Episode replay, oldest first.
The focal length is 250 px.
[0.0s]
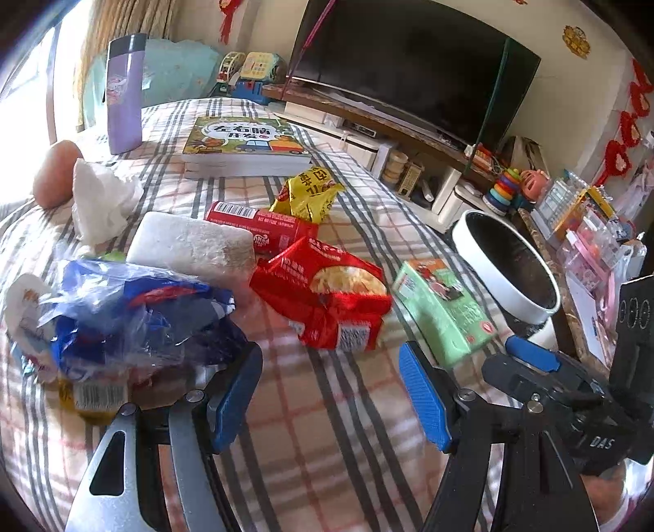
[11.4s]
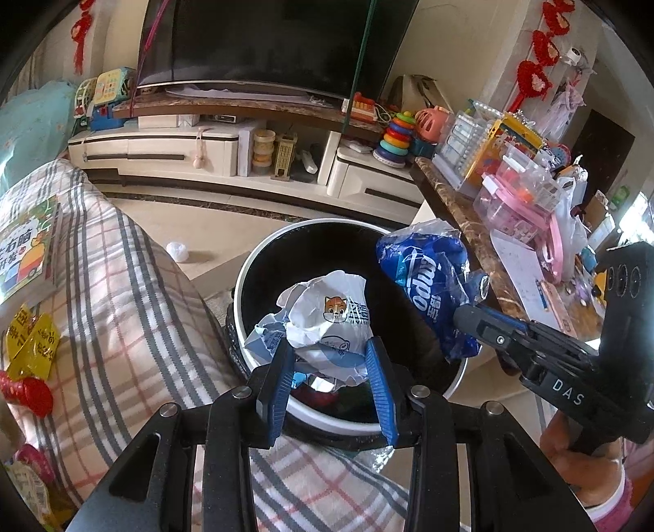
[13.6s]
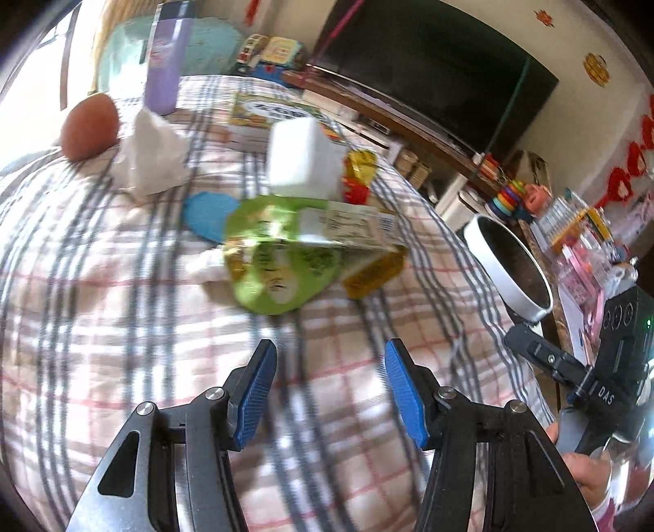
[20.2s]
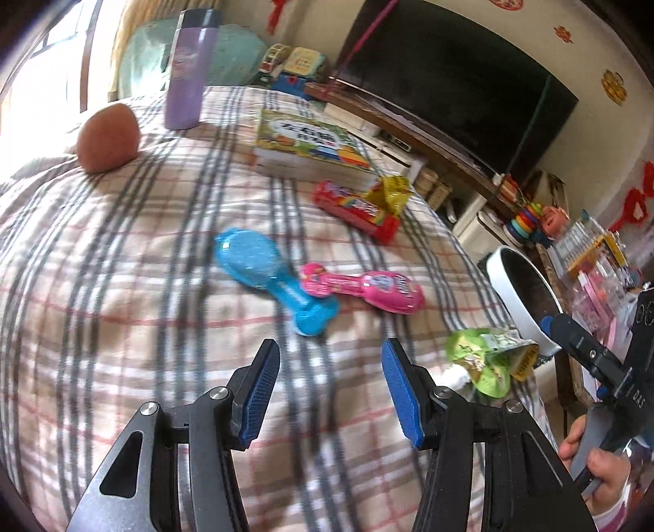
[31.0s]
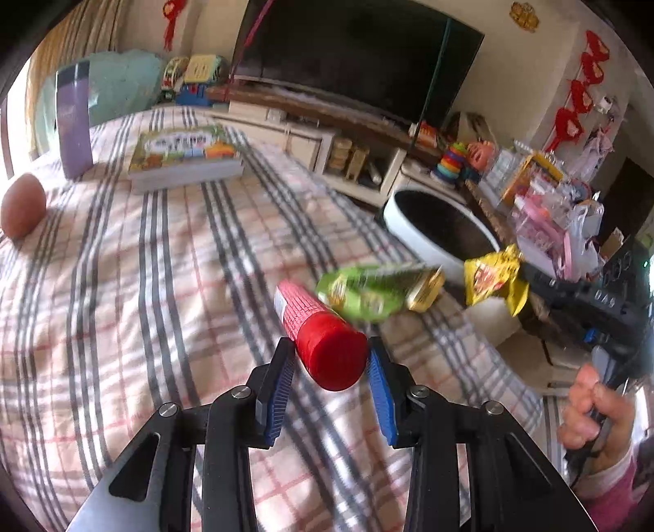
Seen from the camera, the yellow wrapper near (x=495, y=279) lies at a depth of 21.7 cm.
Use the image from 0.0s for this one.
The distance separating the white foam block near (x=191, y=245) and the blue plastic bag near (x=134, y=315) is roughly 6.7 cm.
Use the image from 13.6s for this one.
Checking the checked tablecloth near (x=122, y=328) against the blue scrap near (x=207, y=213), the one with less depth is the checked tablecloth.
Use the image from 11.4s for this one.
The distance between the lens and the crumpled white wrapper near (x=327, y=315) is 11.0 cm.
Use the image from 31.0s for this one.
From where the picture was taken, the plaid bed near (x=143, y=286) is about 17.3 cm away.
